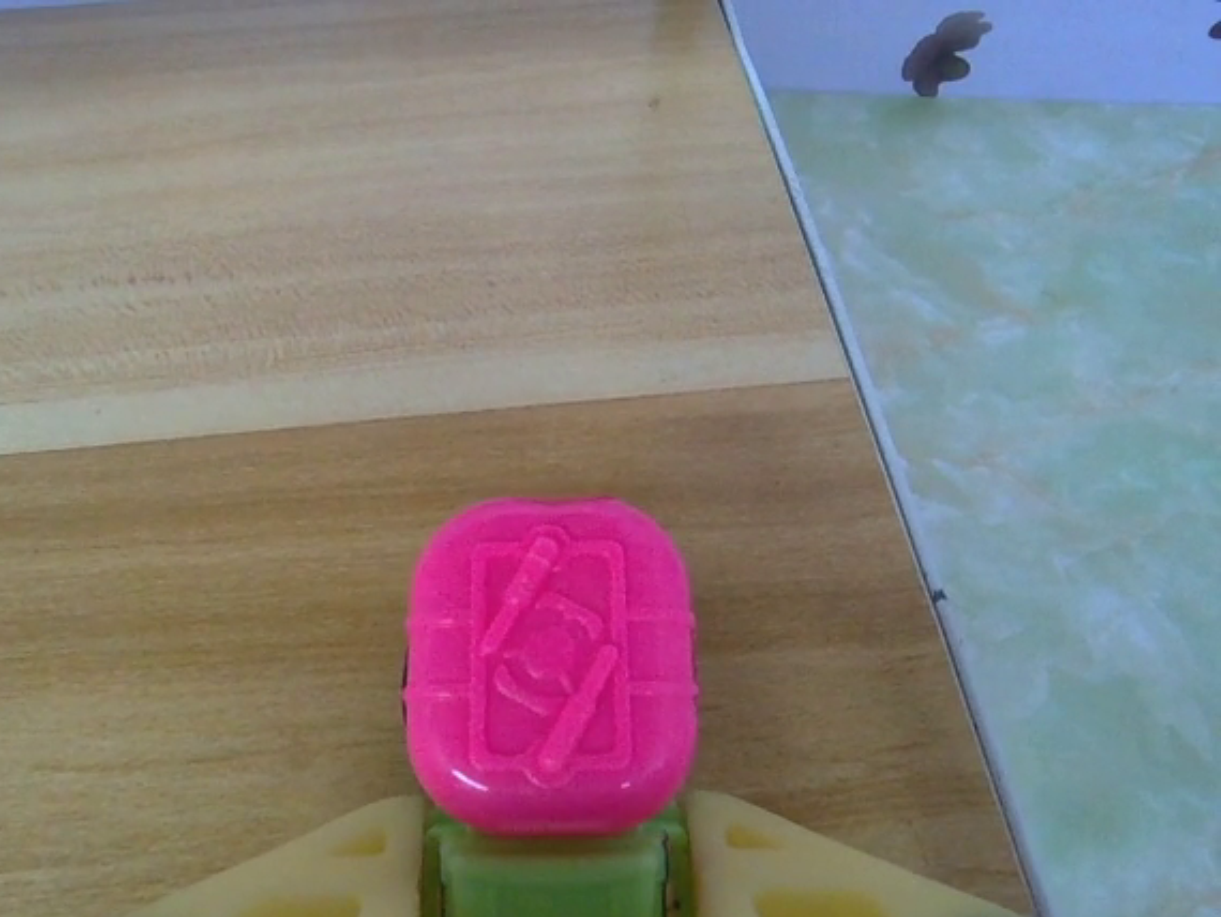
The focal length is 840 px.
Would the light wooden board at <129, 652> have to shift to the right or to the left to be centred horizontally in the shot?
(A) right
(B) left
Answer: (A)
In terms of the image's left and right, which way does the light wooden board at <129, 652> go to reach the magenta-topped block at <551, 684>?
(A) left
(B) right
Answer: (B)
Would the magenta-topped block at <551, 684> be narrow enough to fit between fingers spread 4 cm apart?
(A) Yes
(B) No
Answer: (A)
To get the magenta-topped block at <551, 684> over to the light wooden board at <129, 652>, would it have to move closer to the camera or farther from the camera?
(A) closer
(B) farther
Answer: (B)
